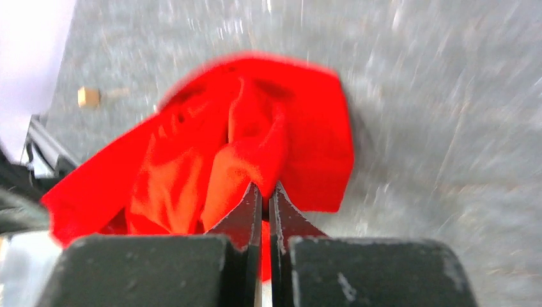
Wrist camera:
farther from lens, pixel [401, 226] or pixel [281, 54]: pixel [281, 54]
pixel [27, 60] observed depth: 24.4 in
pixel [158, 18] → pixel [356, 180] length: 15.6 in
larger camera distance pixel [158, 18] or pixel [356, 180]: pixel [158, 18]
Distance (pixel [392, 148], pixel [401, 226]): 2.6 in
